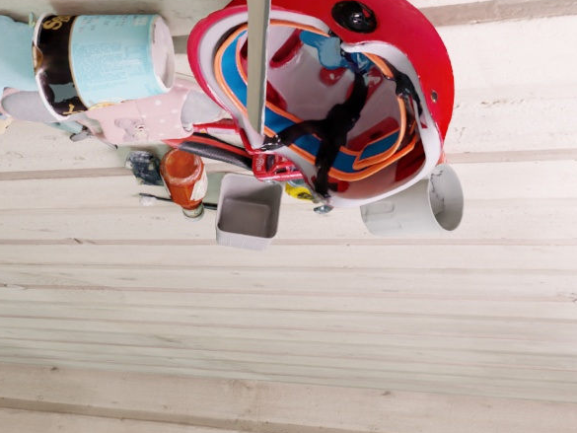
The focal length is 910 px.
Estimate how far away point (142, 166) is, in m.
1.261
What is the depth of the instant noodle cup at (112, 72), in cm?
91.6
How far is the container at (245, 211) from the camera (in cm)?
133.4
